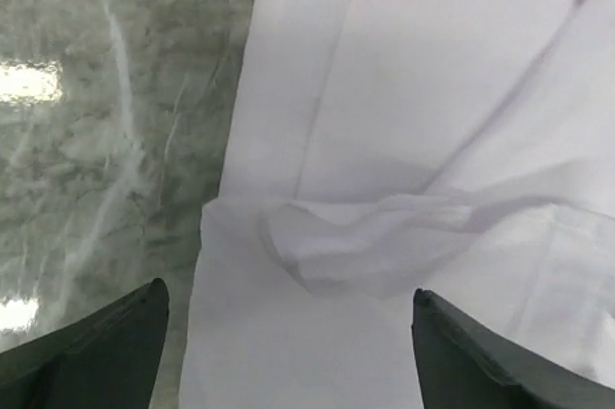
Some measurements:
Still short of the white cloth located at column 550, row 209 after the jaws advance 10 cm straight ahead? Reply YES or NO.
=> NO
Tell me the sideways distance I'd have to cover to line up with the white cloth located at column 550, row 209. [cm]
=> 10.9 cm right
